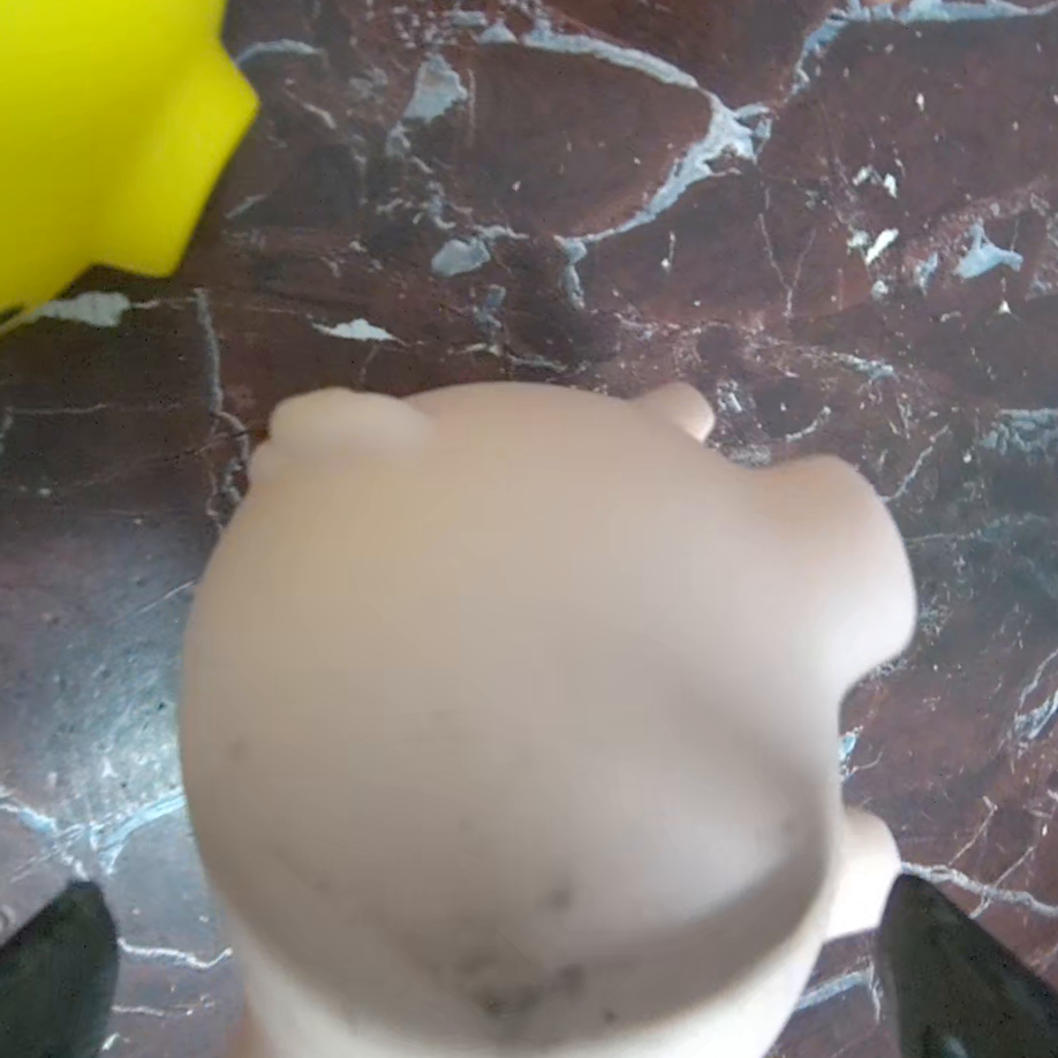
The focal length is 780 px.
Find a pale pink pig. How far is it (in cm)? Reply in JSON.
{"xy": [527, 740], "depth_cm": 8.3}
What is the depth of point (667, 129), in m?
0.182
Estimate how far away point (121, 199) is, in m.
0.091
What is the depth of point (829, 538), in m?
0.102
